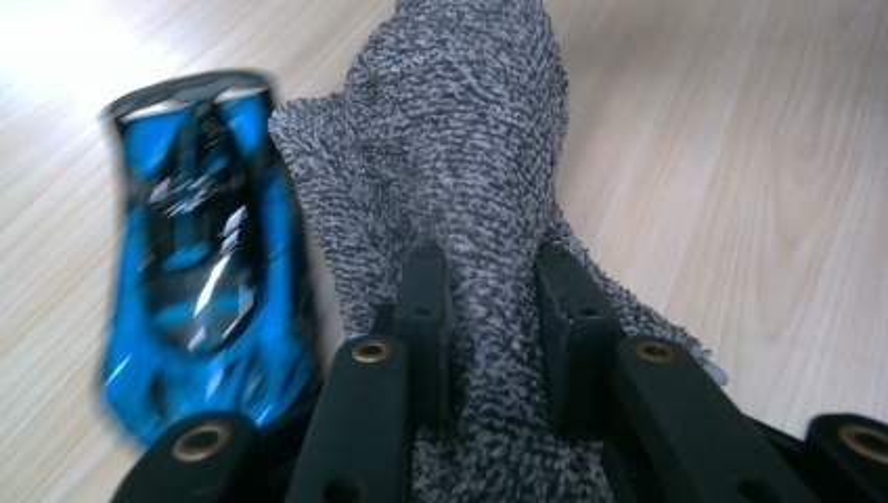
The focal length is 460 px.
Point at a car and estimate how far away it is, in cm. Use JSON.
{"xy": [208, 351], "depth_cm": 14.6}
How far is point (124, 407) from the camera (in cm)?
13.8
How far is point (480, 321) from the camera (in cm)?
7.9
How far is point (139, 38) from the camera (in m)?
0.250
